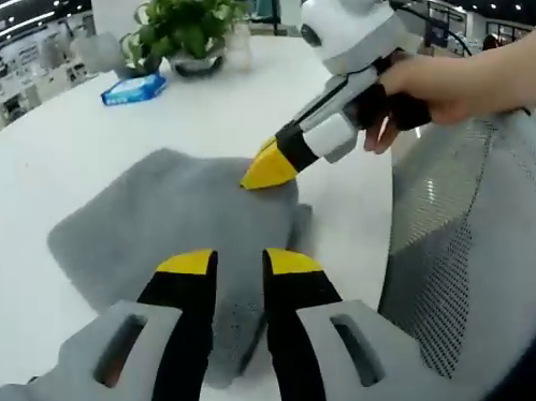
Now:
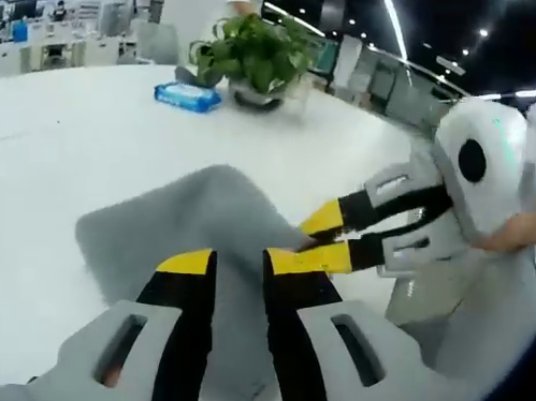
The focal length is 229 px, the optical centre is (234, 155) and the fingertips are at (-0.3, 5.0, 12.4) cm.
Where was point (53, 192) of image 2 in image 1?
[33, 226]
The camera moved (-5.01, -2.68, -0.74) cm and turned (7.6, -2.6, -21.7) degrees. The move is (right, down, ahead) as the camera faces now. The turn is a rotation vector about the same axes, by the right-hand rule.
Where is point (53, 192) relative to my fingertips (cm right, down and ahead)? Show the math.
Same point in image 1: (33, 226)
Lens distortion: too large to triangulate
Depth by eye: about 22.0 cm
Right of the camera: about -23.2 cm
Down from the camera: about 4.8 cm
Offset = (right, down, depth) - fingertips = (-23.2, 4.8, 22.0) - (-0.3, 5.0, 12.4) = (-22.9, -0.2, 9.6) cm
Between the fingers? no
